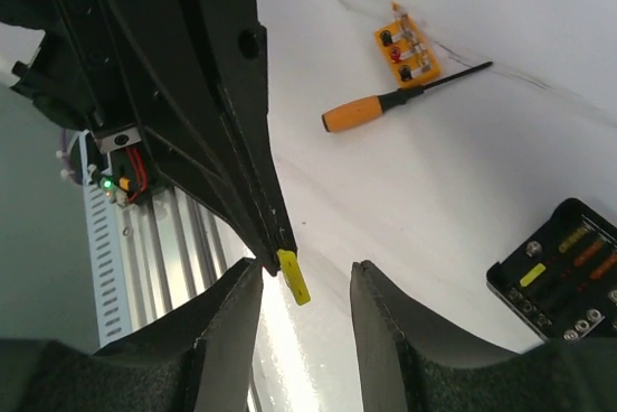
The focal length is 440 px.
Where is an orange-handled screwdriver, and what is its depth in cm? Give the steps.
Position in the image: (367, 110)
Edges: (325, 124), (492, 64)
Apparent size = sqrt((492 - 325)^2 + (124 - 64)^2) = 177 px
True size: about 15.8 cm
Depth = focal length * true size / apparent size = 440 * 15.8 / 177 = 39.3 cm
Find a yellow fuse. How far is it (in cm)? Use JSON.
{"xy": [286, 256], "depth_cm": 15.9}
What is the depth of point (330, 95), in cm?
44.0
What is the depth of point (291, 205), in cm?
41.5
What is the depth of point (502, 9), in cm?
40.2
